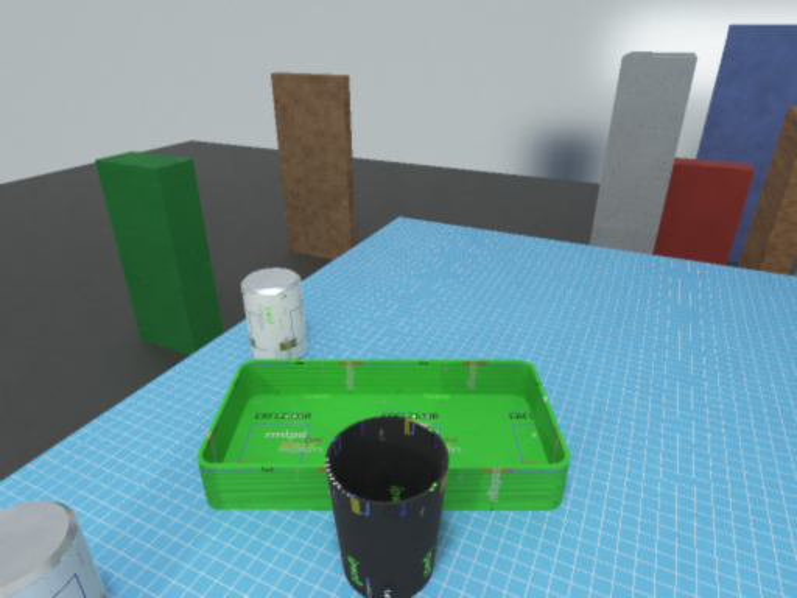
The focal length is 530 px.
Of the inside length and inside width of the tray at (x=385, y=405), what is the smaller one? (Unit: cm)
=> 16 centimetres
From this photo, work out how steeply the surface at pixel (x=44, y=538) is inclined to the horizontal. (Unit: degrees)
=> 0 deg
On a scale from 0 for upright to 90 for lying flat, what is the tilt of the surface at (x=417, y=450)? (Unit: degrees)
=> 4 deg
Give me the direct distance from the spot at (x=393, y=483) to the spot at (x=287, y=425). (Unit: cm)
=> 17 centimetres
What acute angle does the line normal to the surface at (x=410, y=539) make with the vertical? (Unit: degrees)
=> 86 deg
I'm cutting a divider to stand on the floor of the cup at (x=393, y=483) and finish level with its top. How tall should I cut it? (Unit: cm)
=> 11 centimetres
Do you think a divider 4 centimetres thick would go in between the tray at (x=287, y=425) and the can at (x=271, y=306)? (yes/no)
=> Yes
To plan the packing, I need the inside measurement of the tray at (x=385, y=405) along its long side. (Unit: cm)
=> 33 centimetres
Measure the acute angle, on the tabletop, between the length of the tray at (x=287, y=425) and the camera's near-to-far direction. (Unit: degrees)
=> 90 deg
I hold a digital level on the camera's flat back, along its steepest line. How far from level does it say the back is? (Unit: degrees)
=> 63 deg
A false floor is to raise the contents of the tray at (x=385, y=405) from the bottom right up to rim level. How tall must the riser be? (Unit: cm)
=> 5 centimetres
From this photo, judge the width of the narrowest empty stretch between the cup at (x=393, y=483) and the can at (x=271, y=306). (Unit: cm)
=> 27 centimetres
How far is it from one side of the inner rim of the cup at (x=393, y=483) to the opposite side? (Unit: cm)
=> 9 centimetres
